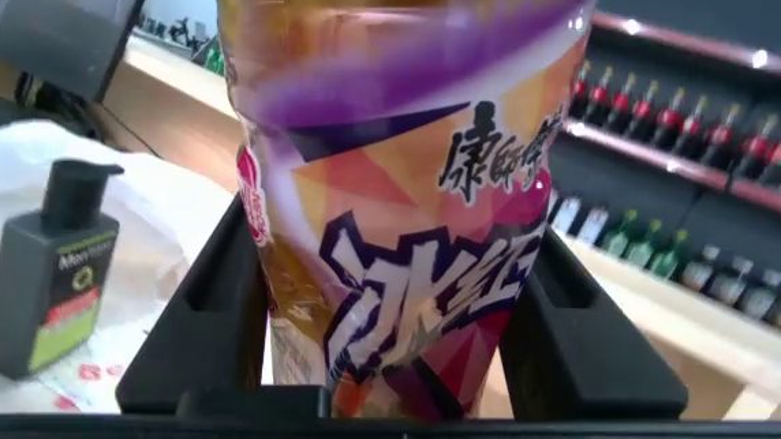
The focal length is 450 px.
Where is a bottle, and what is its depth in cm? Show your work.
Pixel: (58, 239)
Edges: (26, 375), (77, 159)
Apparent size = sqrt((77 - 26)**2 + (375 - 159)**2) = 222 px
True size ~ 14.0 cm
Distance = focal length * true size / apparent size = 450 * 14.0 / 222 = 28.4 cm
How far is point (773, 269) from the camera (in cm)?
151.5
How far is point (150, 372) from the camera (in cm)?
6.8
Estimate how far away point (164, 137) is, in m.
0.675
